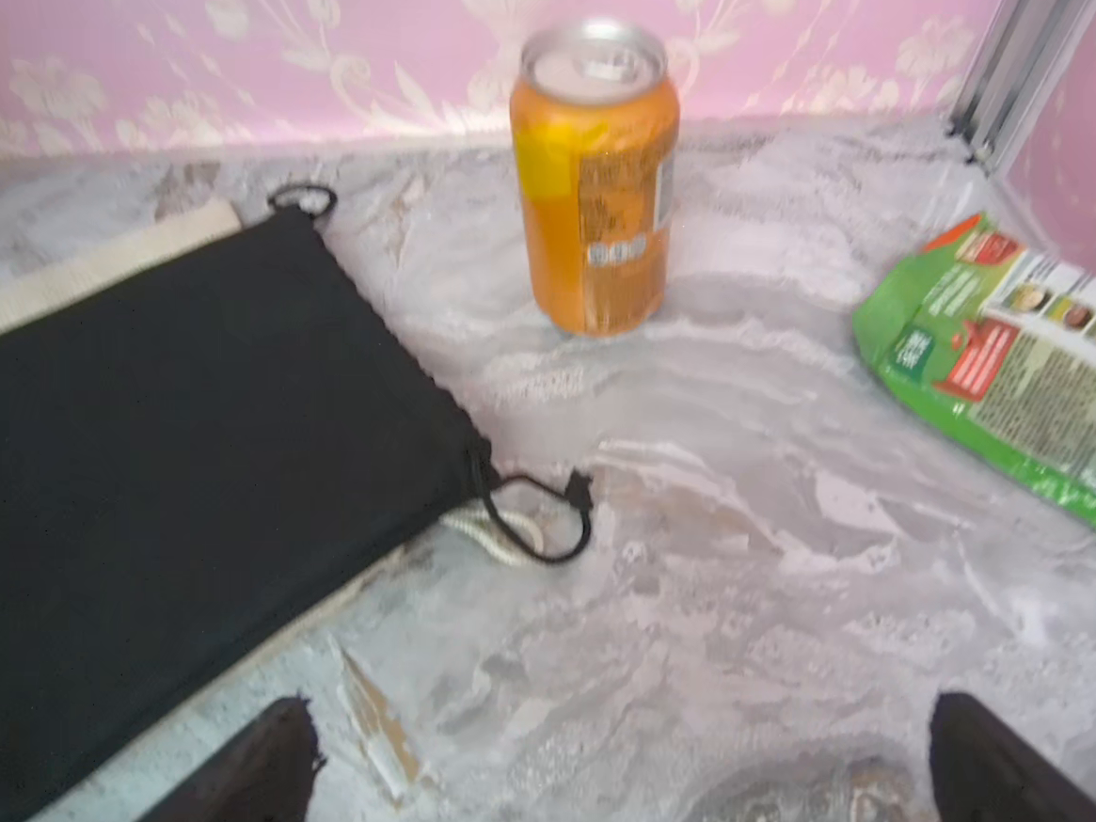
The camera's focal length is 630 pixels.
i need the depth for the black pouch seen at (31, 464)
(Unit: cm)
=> 24.3 centimetres
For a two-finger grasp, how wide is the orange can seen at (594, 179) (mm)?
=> 59 millimetres
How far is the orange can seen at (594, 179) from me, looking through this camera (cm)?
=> 23.0 centimetres
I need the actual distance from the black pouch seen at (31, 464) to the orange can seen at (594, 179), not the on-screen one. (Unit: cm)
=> 23.9 centimetres
